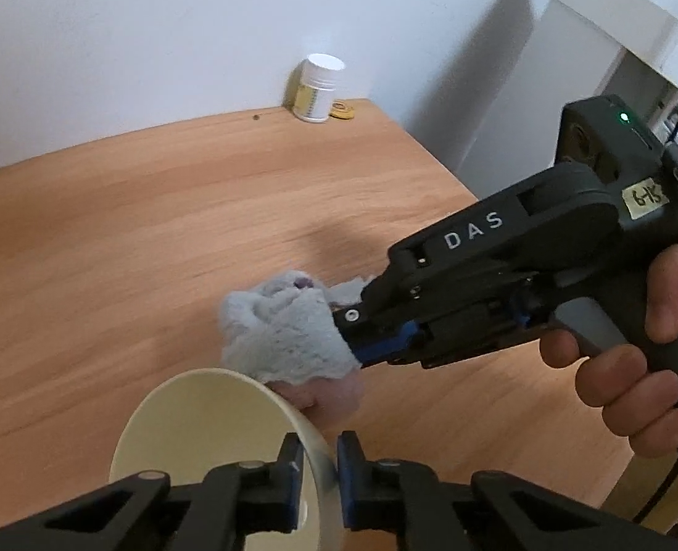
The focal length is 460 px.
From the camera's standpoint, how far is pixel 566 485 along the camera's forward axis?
0.315 m

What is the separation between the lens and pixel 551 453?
0.331 metres

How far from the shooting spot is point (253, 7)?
0.412m

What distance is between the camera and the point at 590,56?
44.3cm

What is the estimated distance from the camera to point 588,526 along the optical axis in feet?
0.217

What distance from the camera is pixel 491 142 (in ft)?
2.120

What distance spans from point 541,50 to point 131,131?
0.504 m

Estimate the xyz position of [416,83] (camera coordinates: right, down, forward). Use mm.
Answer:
(112, -270, 627)

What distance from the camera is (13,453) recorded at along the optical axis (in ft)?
0.755

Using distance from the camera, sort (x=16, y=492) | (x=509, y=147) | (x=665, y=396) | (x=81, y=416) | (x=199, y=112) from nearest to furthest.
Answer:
1. (x=665, y=396)
2. (x=16, y=492)
3. (x=81, y=416)
4. (x=199, y=112)
5. (x=509, y=147)

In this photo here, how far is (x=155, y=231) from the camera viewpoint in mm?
374

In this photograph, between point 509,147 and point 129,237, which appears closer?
point 129,237

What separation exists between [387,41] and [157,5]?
29.3cm

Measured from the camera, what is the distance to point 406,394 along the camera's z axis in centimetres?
33.5

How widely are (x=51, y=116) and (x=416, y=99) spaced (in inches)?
19.06

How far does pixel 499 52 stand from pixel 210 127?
476 mm

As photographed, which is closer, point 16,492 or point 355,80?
point 16,492

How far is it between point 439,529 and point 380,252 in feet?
1.182

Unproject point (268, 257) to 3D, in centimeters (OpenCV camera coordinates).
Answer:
(-5.7, -1.5, 38.6)

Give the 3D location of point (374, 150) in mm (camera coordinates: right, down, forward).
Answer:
(41, -142, 528)

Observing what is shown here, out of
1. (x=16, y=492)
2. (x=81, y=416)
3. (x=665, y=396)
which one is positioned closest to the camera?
(x=665, y=396)

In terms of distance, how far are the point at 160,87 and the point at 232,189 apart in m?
0.134

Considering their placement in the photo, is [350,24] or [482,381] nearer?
[482,381]
